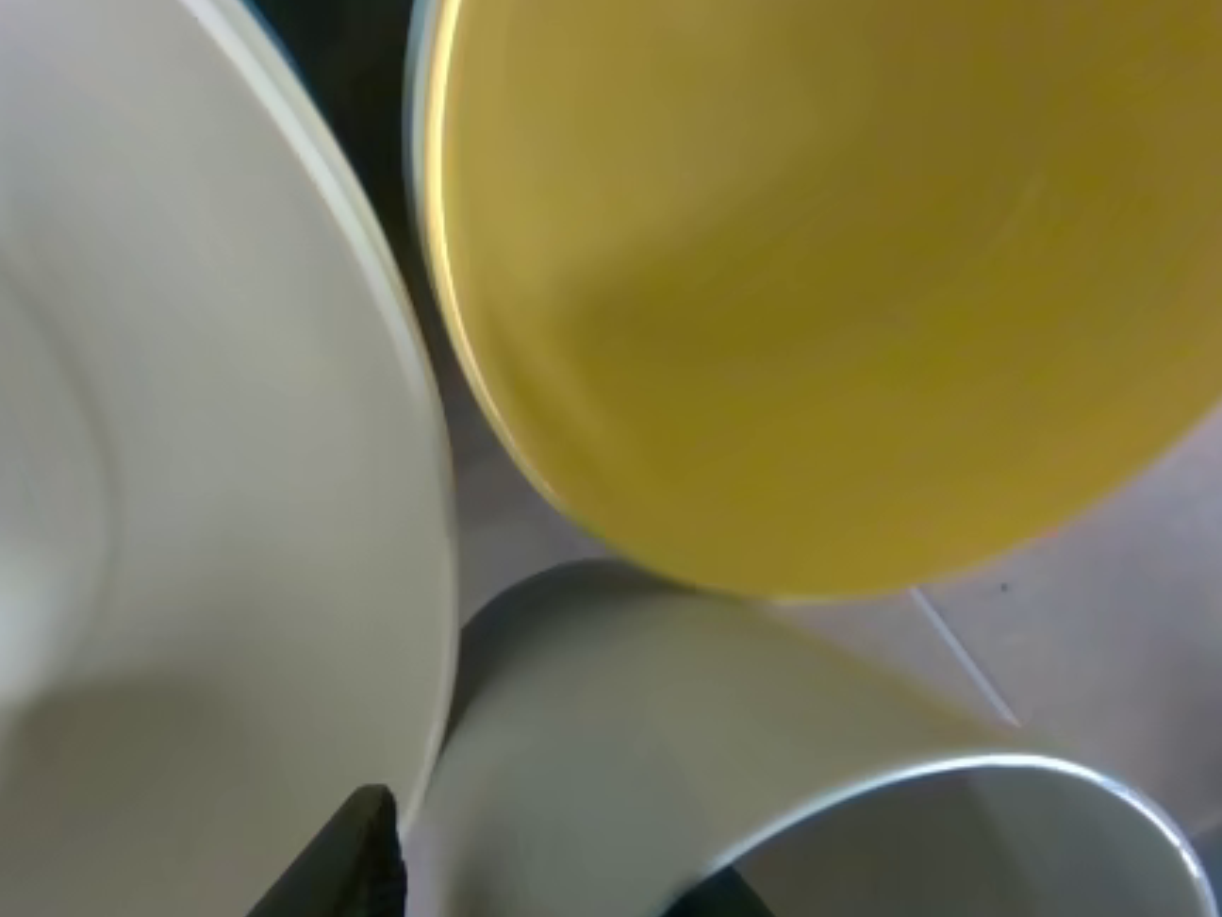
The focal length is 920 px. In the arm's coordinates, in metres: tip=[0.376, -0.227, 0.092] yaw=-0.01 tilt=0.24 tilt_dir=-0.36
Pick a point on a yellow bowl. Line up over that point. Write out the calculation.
Yellow bowl: pixel (875, 250)
Spot straight below the gripper: (465, 659)
Gap right in the image ≈ 0.071 m
Gap up in the image ≈ 0.041 m
Image right, in the arm's axes = (cos(yaw), sin(yaw)) = (cos(-0.01), sin(-0.01)) = (1.000, -0.010)
Image up, in the arm's axes = (-sin(yaw), cos(yaw)) = (0.010, 1.000)
Move = gap right × image right + gap up × image up = 0.071 × (1.000, -0.010) + 0.041 × (0.010, 1.000) = (0.071, 0.040) m
Goal = tip + move = (0.376, -0.227) + (0.071, 0.040) = (0.447, -0.187) m
Length of the move = √(0.071² + 0.040²) = 0.081 m
Lined up before the move (within 0.02 m)? 0.081 ≥ 0.02, so no
